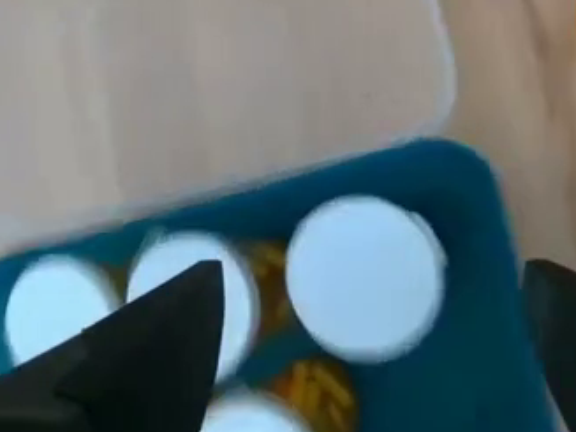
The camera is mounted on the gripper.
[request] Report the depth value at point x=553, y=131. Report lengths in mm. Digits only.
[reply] 203
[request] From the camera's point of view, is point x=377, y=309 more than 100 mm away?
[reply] Yes.
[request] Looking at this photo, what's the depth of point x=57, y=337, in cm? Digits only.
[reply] 19.9
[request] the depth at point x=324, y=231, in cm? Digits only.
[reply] 16.4
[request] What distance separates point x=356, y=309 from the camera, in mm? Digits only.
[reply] 161
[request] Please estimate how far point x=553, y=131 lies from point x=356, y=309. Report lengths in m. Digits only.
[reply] 0.106
